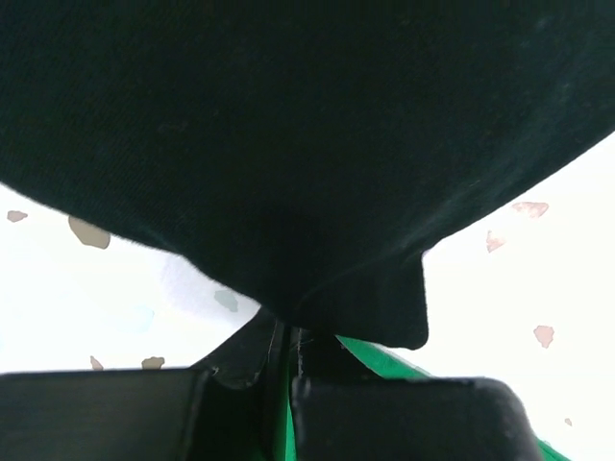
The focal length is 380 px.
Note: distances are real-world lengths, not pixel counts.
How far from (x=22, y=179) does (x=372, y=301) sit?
82mm

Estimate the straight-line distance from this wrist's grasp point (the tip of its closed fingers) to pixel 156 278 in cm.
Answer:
5.7

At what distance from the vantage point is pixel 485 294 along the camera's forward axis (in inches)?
5.85

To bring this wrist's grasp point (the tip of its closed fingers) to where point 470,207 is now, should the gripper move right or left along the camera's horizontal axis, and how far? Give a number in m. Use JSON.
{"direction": "right", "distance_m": 0.048}

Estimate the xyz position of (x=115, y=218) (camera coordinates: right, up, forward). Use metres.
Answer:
(-0.038, 0.003, 0.071)

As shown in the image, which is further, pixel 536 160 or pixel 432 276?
pixel 432 276

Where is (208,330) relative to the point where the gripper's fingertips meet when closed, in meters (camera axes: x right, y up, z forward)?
(-0.037, -0.017, 0.010)

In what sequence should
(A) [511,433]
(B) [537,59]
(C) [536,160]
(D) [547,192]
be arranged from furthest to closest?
1. (D) [547,192]
2. (C) [536,160]
3. (B) [537,59]
4. (A) [511,433]

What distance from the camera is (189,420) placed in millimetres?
33

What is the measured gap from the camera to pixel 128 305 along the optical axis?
0.16 metres

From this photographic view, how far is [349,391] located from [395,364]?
0.13 metres

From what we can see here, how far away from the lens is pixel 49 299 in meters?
0.16

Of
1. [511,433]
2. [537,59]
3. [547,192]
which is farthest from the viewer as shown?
[547,192]

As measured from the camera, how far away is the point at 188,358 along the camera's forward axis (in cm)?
16.2

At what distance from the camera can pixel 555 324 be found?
0.15 m

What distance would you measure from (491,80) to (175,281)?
0.13 metres

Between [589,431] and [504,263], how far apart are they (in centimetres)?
8.8

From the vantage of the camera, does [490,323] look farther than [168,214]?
Yes

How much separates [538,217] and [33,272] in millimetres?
205

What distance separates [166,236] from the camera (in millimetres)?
73

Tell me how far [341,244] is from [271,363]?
0.094 feet

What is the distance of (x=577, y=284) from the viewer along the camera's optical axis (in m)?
0.15

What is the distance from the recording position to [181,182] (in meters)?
0.07

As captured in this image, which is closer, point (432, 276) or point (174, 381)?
point (174, 381)

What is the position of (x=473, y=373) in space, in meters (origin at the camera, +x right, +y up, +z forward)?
(0.067, -0.059, 0.157)

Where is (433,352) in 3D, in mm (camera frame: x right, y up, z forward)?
(50, -50, 155)

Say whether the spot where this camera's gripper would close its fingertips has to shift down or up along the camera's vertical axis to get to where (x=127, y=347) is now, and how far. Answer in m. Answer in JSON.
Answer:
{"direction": "down", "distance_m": 0.025}
